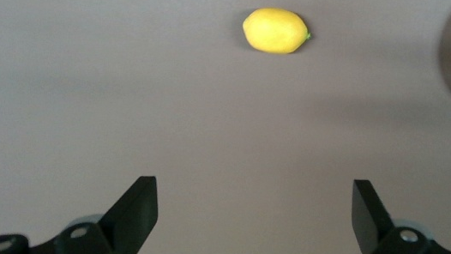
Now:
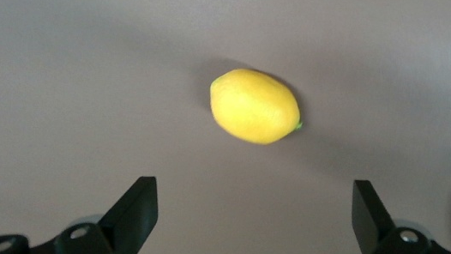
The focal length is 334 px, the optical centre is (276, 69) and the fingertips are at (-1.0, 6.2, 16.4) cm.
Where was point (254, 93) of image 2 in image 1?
[271, 17]
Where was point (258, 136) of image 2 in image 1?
[281, 45]
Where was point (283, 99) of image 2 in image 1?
[291, 17]
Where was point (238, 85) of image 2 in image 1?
[260, 15]
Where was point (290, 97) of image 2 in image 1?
[296, 16]
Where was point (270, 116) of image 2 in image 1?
[285, 28]
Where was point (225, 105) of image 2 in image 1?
[255, 31]
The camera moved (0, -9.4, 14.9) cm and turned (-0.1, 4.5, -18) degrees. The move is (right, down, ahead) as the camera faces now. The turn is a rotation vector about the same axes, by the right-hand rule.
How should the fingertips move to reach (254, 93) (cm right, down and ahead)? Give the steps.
Match in image 1: (271, 17)
Lens distortion: small
Without the rotation = (271, 17) rotated by (0.1, -4.5, 18) degrees = (262, 13)
Shift in y = 13 - 93 = -80 px
Pixels from centre = 13 - 69 = -56 px
Depth = (focal length * move down - pixels from centre * move ahead) / shift = (334 * (-9.4) - (-56) * 14.9) / (-80) = (-3139.6 - (-834.4)) / (-80) = -2305.2 / (-80) = 28.8 cm
Right of the camera = (x - centre x) * depth / focal length = (254 - 276) * 28.8 / 334 = -1.9 cm
Down from the camera = (y - centre y) * depth / focal length = (93 - 69) * 28.8 / 334 = 2.1 cm
From the fingertips = (right, down, depth) - fingertips = (-1.9, 2.1, 28.8) - (-1.0, 6.2, 16.4) = (-0.9, -4.1, 12.4) cm
Between the fingers? no
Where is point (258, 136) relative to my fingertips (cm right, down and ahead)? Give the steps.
Match in image 1: (281, 45)
Lens distortion: small
Without the rotation = (281, 45) rotated by (0.1, -4.5, 18) degrees = (262, 43)
Shift in y = 43 - 136 = -93 px
Pixels from centre = 43 - 69 = -26 px
Depth = (focal length * move down - pixels from centre * move ahead) / shift = (334 * (-9.4) - (-26) * 14.9) / (-93) = (-3139.6 - (-387.4)) / (-93) = -2752.2 / (-93) = 29.6 cm
Right of the camera = (x - centre x) * depth / focal length = (258 - 276) * 29.6 / 334 = -1.6 cm
Down from the camera = (y - centre y) * depth / focal length = (136 - 69) * 29.6 / 334 = 5.9 cm
From the fingertips = (right, down, depth) - fingertips = (-1.6, 5.9, 29.6) - (-1.0, 6.2, 16.4) = (-0.6, -0.3, 13.2) cm
Between the fingers? no
